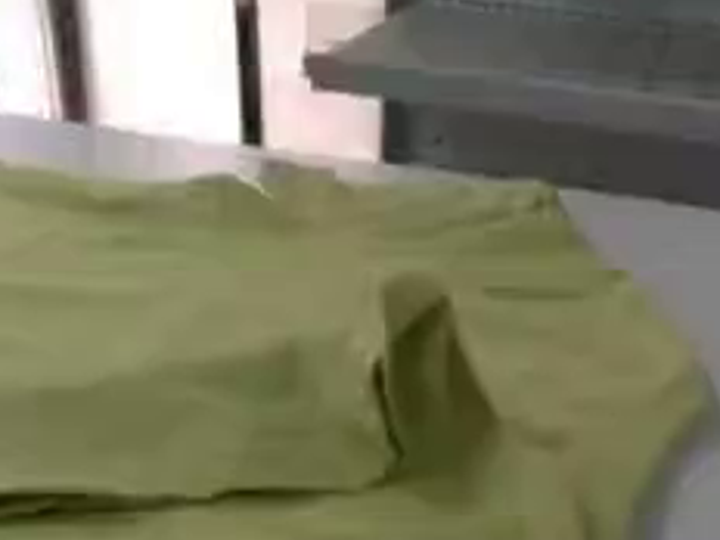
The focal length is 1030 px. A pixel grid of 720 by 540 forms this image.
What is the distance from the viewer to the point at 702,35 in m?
1.297

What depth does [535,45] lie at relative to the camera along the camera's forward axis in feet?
4.042

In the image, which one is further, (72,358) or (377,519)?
(72,358)

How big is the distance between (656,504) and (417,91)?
2.840ft

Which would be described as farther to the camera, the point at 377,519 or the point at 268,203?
the point at 268,203

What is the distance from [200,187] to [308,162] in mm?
89

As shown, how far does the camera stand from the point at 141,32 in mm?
1923

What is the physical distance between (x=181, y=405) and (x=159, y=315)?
0.231ft

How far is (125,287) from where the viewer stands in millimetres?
428

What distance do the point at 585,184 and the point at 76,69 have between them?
1005 millimetres

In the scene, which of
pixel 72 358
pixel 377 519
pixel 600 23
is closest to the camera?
pixel 377 519

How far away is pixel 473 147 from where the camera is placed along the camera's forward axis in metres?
1.478

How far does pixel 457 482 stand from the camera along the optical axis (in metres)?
0.295

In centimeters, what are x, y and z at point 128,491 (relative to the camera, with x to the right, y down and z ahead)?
(-6.3, 6.2, 29.4)

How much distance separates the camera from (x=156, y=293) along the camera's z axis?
0.422m

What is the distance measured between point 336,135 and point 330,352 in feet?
4.269

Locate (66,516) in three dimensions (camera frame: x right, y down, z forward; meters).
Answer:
(-0.078, 0.067, 0.289)

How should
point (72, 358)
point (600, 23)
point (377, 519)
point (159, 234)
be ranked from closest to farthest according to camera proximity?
1. point (377, 519)
2. point (72, 358)
3. point (159, 234)
4. point (600, 23)

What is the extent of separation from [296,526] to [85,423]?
0.284 ft

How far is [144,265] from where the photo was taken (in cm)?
44.8

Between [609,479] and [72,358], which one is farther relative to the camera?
[72,358]

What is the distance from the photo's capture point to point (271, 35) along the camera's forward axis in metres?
1.090

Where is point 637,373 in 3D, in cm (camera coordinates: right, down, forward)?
(9.8, 3.6, 35.5)
